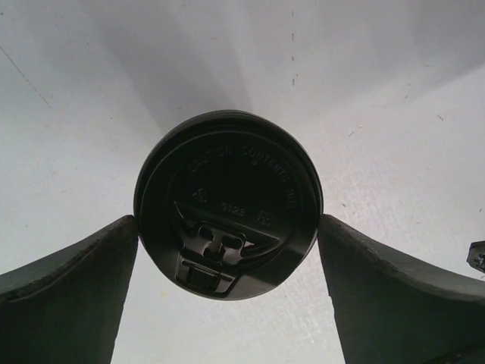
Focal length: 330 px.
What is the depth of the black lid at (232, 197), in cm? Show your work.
Real size ≈ 8.3 cm
Opposite edges: (171, 280), (283, 130)
Size in the image = sqrt((283 - 171)^2 + (280 - 130)^2) = 187 px
Depth = focal length * real size / size in the image = 330 * 8.3 / 187 = 14.6 cm
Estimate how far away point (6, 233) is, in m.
0.27
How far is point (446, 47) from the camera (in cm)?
23.9
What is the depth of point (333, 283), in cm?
12.7
